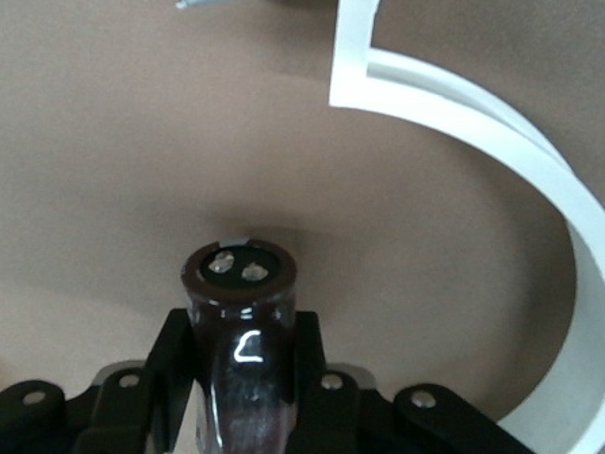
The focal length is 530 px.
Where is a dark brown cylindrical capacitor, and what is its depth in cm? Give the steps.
Location: (238, 283)
Edges: (199, 359), (291, 359)
Size in the image = 291 − 199 = 92 px
Actual size ≈ 2.4 cm
Distance = focal length × actual size ÷ size in the image = 530 × 2.4 ÷ 92 = 13.8 cm
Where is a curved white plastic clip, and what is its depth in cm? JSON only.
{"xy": [573, 412], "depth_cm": 14.8}
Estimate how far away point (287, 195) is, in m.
0.153
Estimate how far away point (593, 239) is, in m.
0.118
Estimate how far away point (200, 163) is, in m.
0.153
